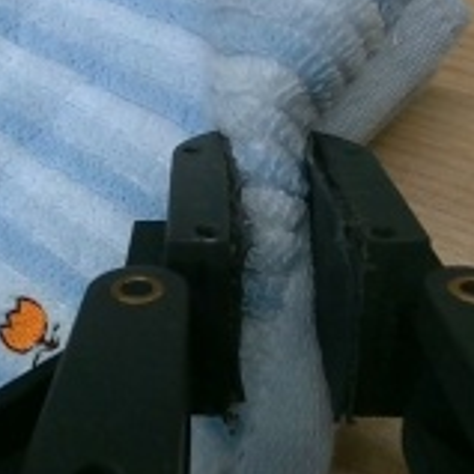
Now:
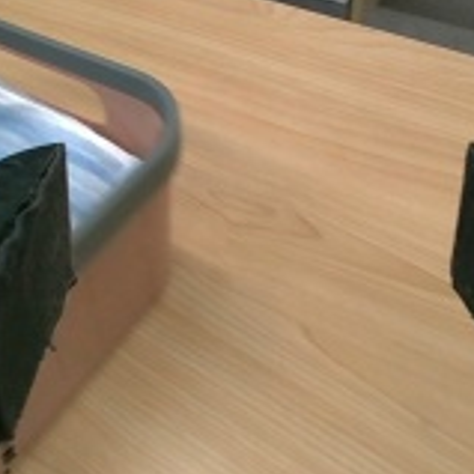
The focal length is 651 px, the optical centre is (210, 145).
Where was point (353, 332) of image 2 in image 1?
out of view
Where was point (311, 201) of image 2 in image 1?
out of view
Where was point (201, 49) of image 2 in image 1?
out of view
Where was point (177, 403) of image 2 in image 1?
out of view
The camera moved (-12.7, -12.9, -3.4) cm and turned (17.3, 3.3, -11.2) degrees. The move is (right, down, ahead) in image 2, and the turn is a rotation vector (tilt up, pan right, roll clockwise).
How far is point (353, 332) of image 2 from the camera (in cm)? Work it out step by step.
In image 1: out of view, so can't triangulate
Depth by eye ≈ 26.7 cm
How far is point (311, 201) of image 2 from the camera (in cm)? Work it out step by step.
In image 1: out of view, so can't triangulate
Depth by eye ≈ 32.4 cm
